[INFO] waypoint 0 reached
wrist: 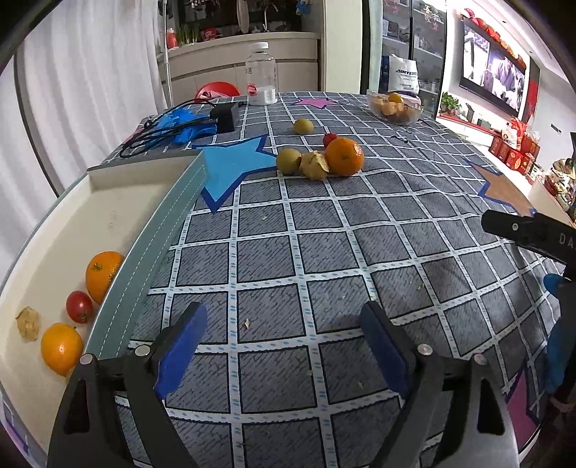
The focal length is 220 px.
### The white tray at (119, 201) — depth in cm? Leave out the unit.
19.8

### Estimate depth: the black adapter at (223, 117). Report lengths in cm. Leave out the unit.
29.3

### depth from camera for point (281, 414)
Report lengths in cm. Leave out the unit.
8.3

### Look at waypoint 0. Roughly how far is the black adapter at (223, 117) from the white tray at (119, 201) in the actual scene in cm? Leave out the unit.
20.1

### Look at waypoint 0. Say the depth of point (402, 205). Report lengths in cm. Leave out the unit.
17.9

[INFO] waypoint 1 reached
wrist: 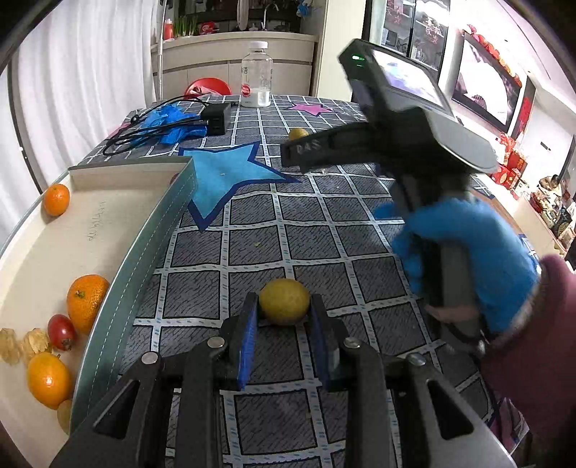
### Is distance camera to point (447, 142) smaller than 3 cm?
no

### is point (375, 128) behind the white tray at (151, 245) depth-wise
no

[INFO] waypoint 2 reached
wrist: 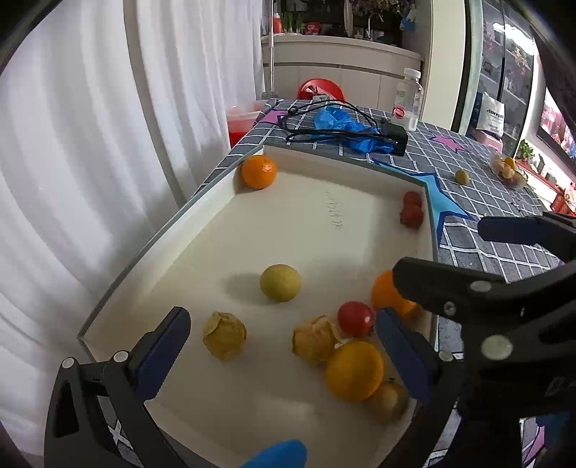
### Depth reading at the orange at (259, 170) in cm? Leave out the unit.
22.5

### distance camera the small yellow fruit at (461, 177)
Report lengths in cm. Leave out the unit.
25.8

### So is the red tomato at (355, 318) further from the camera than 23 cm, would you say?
no

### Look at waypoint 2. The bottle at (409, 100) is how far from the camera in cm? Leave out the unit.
36.0

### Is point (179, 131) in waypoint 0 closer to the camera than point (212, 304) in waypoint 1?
no

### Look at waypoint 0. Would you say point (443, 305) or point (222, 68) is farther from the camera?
point (222, 68)

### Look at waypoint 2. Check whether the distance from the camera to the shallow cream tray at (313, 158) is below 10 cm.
no

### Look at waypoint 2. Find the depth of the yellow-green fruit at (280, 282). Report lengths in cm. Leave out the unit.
14.0

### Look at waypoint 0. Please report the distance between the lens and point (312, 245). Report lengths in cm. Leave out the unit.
15.0

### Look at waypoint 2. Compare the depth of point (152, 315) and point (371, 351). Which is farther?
point (152, 315)

